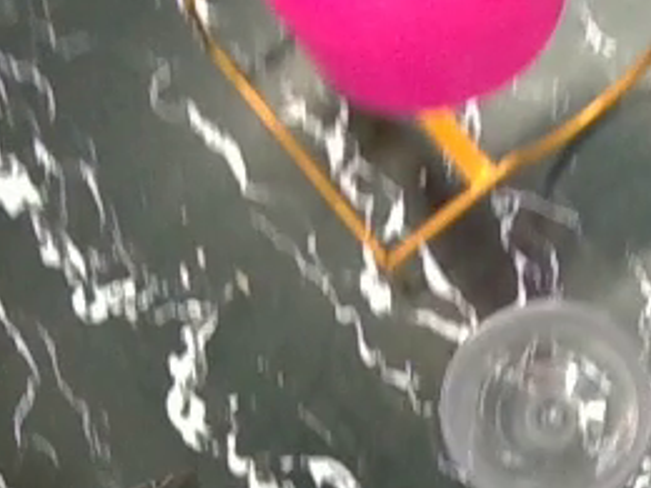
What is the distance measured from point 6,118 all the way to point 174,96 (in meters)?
0.084

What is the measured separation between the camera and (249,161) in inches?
19.25

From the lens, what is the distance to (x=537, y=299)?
1.463 feet

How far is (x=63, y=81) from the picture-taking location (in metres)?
0.518

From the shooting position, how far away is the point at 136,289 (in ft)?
1.607

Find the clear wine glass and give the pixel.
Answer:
(549, 411)

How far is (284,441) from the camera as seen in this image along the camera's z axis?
46.0 cm

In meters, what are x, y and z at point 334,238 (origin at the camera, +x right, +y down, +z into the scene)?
(0.005, -0.002, 0.473)

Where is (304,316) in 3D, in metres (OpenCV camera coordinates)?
(-0.009, 0.035, 0.469)

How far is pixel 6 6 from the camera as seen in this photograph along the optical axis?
53.2 cm

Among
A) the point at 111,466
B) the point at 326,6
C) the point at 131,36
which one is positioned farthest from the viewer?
the point at 131,36

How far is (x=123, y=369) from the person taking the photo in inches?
19.05

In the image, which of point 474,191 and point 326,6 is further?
point 474,191

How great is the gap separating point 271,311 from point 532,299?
0.401 ft

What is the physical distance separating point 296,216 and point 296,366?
0.233 feet

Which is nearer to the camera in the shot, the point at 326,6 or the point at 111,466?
the point at 326,6

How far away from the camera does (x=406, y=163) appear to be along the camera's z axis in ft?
1.547

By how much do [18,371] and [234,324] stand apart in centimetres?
10.7
